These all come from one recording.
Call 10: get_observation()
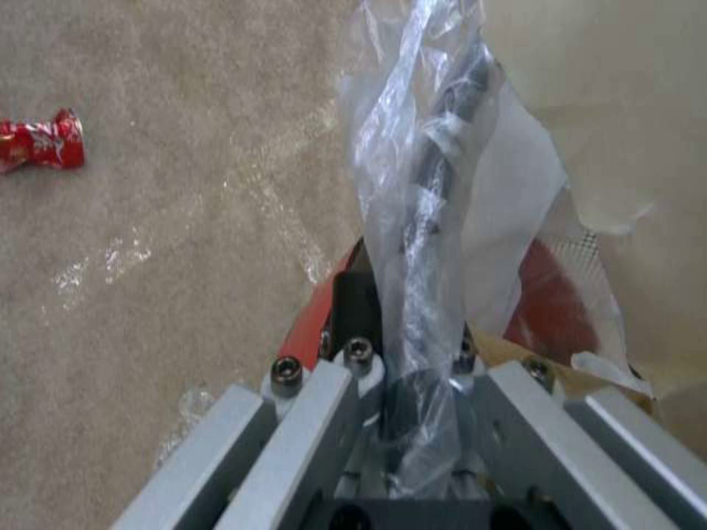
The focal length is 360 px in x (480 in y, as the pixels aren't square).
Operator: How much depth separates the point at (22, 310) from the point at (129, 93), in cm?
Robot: 14.3 centimetres
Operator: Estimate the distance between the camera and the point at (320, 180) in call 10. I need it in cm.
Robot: 59.9 centimetres
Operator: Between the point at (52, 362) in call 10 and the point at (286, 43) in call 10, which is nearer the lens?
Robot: the point at (52, 362) in call 10
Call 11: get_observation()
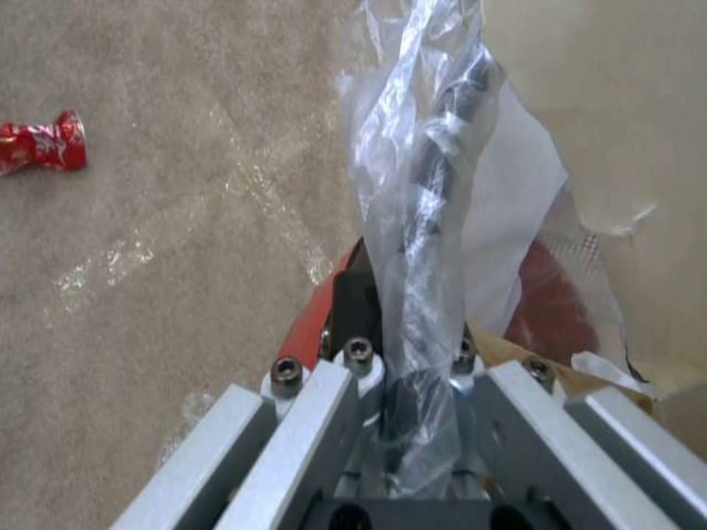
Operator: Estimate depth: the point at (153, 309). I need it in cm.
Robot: 44.4 centimetres
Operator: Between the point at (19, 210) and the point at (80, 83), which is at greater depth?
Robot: the point at (80, 83)
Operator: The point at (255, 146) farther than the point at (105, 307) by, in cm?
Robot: 15.2 centimetres
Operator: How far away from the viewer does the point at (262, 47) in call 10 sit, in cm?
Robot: 67.5 centimetres
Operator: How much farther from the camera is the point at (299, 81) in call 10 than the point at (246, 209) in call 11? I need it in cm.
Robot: 13.7 centimetres
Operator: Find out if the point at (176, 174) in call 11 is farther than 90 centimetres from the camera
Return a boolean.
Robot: false
